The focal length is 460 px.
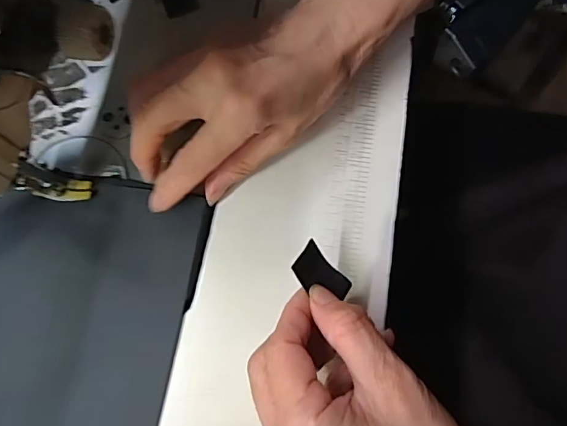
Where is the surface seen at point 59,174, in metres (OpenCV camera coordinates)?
(-0.136, -0.025, 0.293)

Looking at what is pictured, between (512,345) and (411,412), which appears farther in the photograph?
(512,345)

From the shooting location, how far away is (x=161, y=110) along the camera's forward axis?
232 mm

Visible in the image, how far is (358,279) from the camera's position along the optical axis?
271mm

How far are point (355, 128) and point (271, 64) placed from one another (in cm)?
8.3

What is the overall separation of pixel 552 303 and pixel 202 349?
1.173 feet

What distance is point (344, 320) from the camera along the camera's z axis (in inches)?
8.24

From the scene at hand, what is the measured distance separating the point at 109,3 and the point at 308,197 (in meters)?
0.199

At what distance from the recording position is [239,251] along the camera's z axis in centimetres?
27.7

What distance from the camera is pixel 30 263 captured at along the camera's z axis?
0.958ft

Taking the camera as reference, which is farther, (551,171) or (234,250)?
(551,171)

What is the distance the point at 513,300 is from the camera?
1.525ft

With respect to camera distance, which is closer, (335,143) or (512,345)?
(335,143)

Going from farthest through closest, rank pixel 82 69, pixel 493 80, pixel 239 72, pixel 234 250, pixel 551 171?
pixel 493 80 > pixel 551 171 > pixel 82 69 > pixel 234 250 > pixel 239 72

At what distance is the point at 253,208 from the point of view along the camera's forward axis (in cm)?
28.1

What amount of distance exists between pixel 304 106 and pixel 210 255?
0.339ft

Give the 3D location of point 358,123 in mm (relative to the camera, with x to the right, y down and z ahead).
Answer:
(49, -58, 289)

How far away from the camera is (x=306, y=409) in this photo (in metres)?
0.186

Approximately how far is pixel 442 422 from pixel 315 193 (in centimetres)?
14.0

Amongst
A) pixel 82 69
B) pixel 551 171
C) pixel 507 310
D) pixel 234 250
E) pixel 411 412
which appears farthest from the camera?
pixel 507 310

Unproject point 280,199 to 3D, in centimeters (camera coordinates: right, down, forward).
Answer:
(-0.1, -1.0, 28.2)

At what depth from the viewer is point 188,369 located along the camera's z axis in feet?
0.885

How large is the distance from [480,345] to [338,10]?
0.374 meters
